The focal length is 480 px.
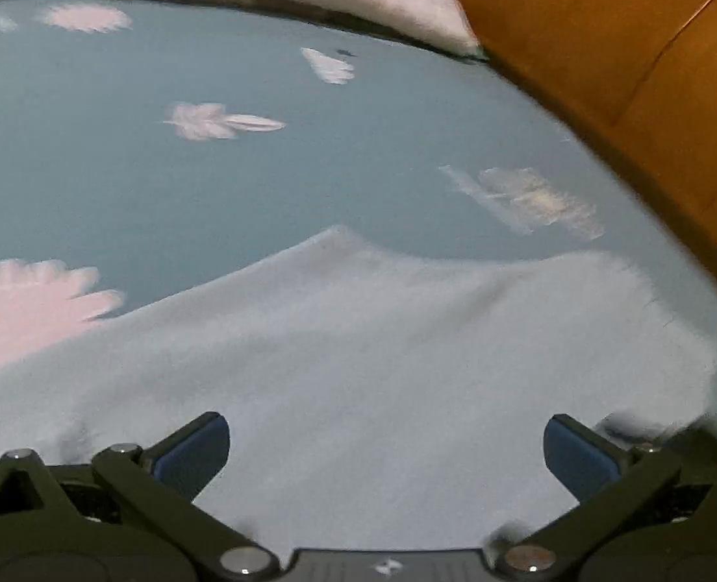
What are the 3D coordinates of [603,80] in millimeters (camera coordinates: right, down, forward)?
(477, -421, 801)

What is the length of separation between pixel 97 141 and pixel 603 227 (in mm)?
599

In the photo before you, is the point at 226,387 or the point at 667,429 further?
the point at 667,429

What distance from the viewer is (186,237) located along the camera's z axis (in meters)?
0.317

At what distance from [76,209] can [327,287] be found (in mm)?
190

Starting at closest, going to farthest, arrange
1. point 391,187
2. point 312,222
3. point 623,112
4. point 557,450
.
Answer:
point 557,450, point 312,222, point 391,187, point 623,112

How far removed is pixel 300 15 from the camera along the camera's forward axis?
841mm

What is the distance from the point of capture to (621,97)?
2.526ft

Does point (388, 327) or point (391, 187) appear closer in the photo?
point (388, 327)

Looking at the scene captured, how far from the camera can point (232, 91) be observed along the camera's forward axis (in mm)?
502

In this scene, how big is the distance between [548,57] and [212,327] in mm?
985

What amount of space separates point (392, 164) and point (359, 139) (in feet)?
0.169

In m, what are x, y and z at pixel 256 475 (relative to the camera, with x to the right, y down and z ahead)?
(-0.048, 0.085, 0.209)

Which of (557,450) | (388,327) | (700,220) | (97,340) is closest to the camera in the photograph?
(557,450)

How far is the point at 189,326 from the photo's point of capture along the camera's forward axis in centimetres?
24.6

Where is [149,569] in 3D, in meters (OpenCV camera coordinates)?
(-0.029, 0.037, 0.053)

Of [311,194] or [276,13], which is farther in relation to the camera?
[276,13]

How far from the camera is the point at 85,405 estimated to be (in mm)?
196

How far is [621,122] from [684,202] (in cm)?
20.9

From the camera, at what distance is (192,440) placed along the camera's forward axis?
11.3 cm

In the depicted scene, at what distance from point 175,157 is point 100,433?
0.852 feet

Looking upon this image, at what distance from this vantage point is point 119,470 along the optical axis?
8.3cm

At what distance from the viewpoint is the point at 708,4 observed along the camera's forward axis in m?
0.611
